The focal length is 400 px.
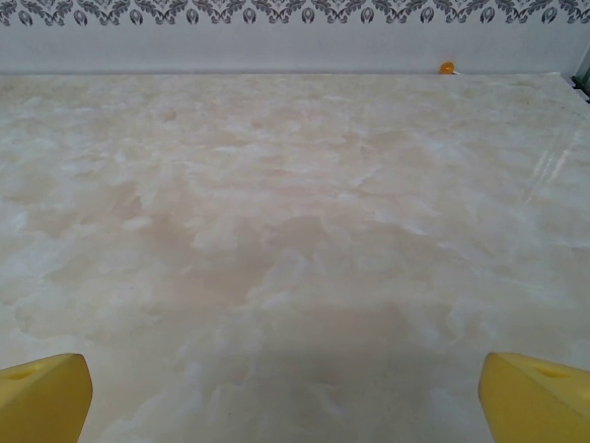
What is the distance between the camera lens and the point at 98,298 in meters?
0.21

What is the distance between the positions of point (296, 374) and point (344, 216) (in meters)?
0.11

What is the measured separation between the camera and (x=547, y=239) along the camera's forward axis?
0.24 m

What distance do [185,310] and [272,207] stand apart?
90 mm

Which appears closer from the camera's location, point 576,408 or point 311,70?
point 576,408

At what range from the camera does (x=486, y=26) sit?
40.9 cm

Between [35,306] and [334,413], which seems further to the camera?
[35,306]

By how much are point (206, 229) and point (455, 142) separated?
20.6 cm

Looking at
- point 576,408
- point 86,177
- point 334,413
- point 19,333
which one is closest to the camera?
point 576,408

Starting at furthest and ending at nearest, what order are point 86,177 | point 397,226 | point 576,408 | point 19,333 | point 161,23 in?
point 161,23 → point 86,177 → point 397,226 → point 19,333 → point 576,408

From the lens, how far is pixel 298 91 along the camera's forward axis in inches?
14.86

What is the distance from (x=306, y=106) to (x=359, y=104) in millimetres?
47

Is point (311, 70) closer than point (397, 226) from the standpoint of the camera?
No

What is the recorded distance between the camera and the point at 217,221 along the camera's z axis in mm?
255

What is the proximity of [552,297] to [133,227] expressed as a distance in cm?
24.7

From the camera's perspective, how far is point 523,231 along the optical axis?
24.8cm

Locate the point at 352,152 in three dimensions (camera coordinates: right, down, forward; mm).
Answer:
(44, -53, 308)

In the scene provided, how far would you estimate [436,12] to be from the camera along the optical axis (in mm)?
401

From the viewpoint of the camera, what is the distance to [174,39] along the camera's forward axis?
420 millimetres

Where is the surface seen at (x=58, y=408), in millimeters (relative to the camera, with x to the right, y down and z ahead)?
(-49, 38, 80)

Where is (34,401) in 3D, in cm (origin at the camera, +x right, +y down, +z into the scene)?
(-4.9, 3.4, 7.3)

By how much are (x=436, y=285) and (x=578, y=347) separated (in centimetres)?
7.0

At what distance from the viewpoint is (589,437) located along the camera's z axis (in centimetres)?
6.4
